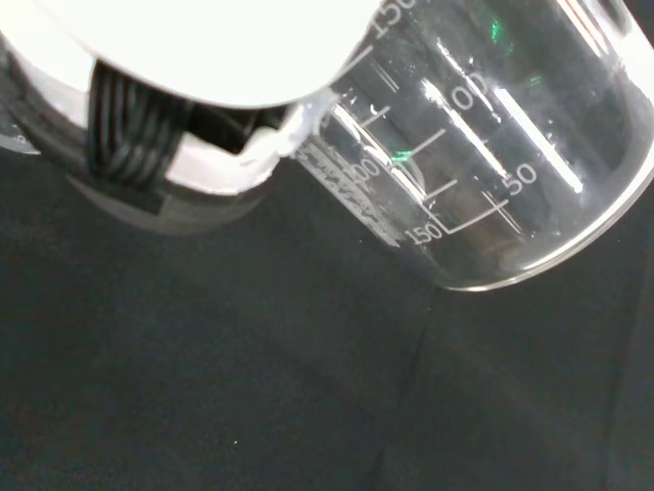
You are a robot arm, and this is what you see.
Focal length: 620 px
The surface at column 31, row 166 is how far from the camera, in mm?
220 mm

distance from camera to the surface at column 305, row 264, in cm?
29.2 cm

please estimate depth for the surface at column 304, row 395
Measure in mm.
286 mm

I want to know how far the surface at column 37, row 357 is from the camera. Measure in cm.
21.7 cm

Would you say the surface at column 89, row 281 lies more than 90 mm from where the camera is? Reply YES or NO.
YES

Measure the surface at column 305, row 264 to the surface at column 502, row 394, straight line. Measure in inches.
6.5 in

